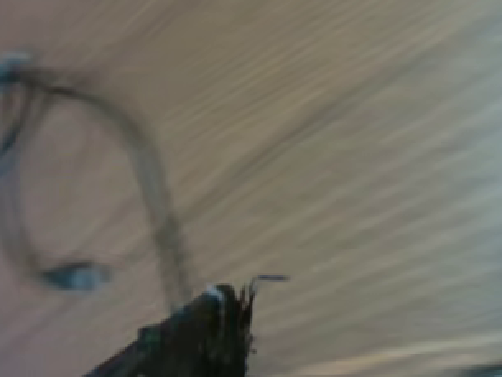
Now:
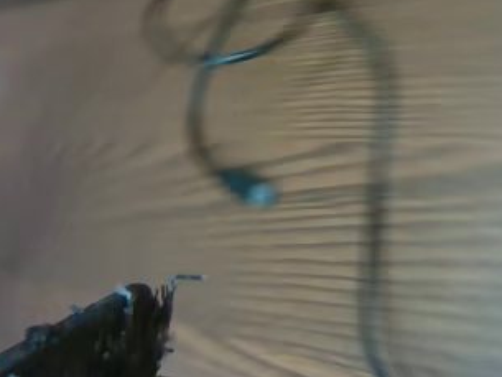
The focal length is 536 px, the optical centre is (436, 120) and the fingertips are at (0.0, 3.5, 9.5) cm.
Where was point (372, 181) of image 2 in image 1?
[156, 226]
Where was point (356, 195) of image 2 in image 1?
[153, 240]
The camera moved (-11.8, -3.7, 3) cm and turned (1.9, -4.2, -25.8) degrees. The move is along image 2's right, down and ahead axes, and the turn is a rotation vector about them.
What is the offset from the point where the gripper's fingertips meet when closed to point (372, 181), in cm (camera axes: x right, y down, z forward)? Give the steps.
Match in image 1: (156, 226)
Lens distortion: small
Without the rotation = (156, 226) rotated by (-1.9, 4.2, 25.8) degrees = (181, 120)
Shift in x = 181 − 372 = -191 px
Pixels from centre = 181 − 436 = -255 px
Depth = (focal length × move right − pixels from centre × move ahead) / shift = (536 × (-11.8) − (-255) × 3) / (-191) = (-6324.8 − (-765)) / (-191) = -5559.8 / (-191) = 29.1 cm
Right of the camera = (x − centre x) × depth / focal length = (372 − 436) × 29.1 / 536 = -3.5 cm
Down from the camera = (y − centre y) × depth / focal length = (181 − 120) × 29.1 / 536 = 3.3 cm
Offset = (right, down, depth) − fingertips = (-3.5, 3.3, 29.1) − (0.0, 3.5, 9.5) = (-3.5, -0.2, 19.6) cm
Would the fingertips close on that exact spot? no
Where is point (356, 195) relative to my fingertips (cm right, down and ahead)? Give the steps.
Match in image 1: (153, 240)
Lens distortion: small
Without the rotation = (153, 240) rotated by (-1.9, 4.2, 25.8) degrees = (173, 131)
Shift in x = 173 − 356 = -183 px
Pixels from centre = 173 − 436 = -263 px
Depth = (focal length × move right − pixels from centre × move ahead) / shift = (536 × (-11.8) − (-263) × 3) / (-183) = (-6324.8 − (-789)) / (-183) = -5535.8 / (-183) = 30.3 cm
Right of the camera = (x − centre x) × depth / focal length = (356 − 436) × 30.3 / 536 = -4.5 cm
Down from the camera = (y − centre y) × depth / focal length = (195 − 120) × 30.3 / 536 = 4.2 cm
Offset = (right, down, depth) − fingertips = (-4.5, 4.2, 30.3) − (0.0, 3.5, 9.5) = (-4.5, 0.7, 20.8) cm
Would the fingertips close on that exact spot? no
